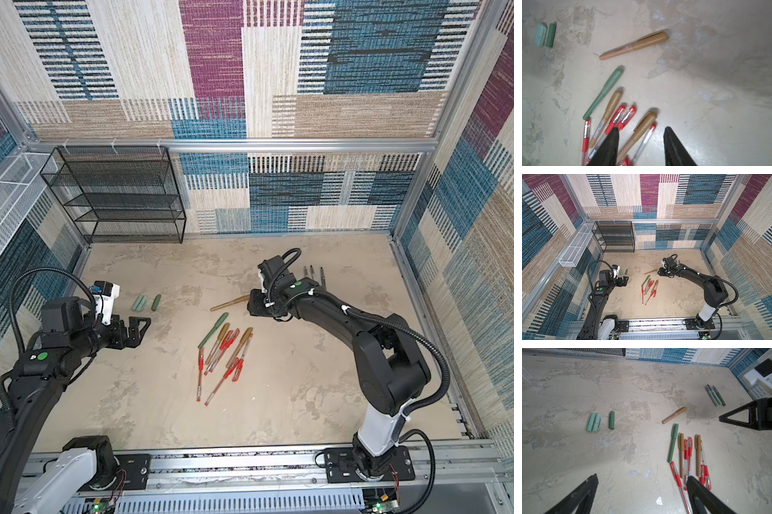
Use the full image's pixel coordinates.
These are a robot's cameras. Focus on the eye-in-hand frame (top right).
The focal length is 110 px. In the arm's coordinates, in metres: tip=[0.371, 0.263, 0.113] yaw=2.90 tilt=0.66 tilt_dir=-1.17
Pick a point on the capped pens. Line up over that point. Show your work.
Capped pens: pixel (604, 91)
Where the gripper would land: (665, 106)
Error right in the image ≈ -0.114 m
Error up in the image ≈ 0.019 m
Image right, in the arm's axes = (cos(yaw), sin(yaw)) = (cos(2.90), sin(2.90)) = (-0.971, 0.239)
Image up, in the arm's axes = (-sin(yaw), cos(yaw)) = (-0.239, -0.971)
Move = error right × image right + error up × image up = -0.114 × (-0.971, 0.239) + 0.019 × (-0.239, -0.971) = (0.106, -0.046) m
Goal = tip + move = (0.371, 0.263) + (0.106, -0.046) = (0.477, 0.217) m
Length of the move = √(0.106² + (-0.046)²) = 0.116 m
Lined up already (within 0.02 m)? 0.116 ≥ 0.02, so no
